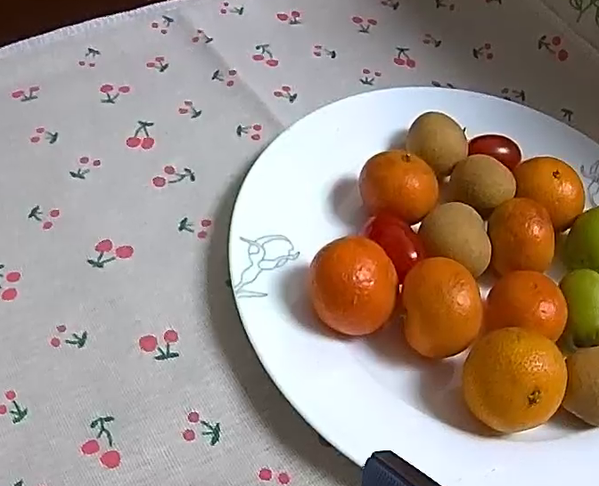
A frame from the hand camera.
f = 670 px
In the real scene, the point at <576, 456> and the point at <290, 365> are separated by 10.4cm, point to point.
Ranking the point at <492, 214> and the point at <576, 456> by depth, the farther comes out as the point at <492, 214>.
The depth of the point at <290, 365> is 21.3cm.
